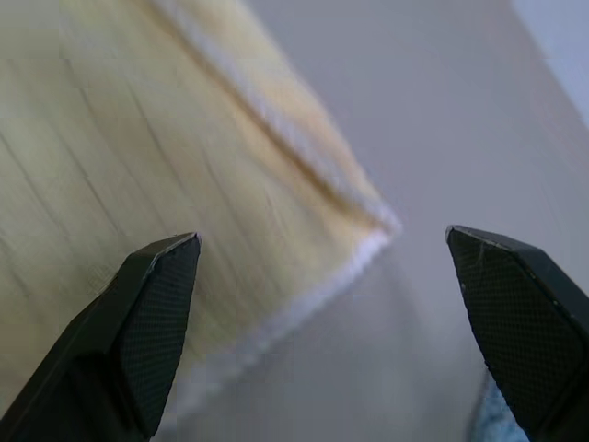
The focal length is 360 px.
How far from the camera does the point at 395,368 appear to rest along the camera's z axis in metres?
0.15

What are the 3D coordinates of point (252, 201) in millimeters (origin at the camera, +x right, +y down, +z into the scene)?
(-13, -7, 128)

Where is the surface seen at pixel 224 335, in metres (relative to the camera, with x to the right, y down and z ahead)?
(-0.019, 0.033, 0.103)

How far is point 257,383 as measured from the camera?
102 mm

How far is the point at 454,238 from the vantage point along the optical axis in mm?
99

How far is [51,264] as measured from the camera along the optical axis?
0.09 meters

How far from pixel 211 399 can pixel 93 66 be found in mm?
108

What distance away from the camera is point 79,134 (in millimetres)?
106

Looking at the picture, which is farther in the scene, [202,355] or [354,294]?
[354,294]

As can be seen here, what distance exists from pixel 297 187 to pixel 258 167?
0.060 feet

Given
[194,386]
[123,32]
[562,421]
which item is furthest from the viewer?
[123,32]

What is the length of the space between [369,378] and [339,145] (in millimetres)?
102

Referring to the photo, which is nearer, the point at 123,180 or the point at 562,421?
the point at 562,421

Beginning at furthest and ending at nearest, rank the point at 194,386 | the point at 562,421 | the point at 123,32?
the point at 123,32 > the point at 194,386 > the point at 562,421

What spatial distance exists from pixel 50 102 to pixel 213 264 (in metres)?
0.07

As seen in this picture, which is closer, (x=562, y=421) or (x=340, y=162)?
(x=562, y=421)

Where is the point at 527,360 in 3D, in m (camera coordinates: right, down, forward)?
(0.045, 0.026, 0.068)

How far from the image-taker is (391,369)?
0.14m

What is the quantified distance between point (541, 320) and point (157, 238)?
94 millimetres

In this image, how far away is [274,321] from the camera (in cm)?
11.5

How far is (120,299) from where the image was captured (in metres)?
0.07

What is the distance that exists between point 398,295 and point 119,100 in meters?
0.13

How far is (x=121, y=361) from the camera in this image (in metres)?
0.06
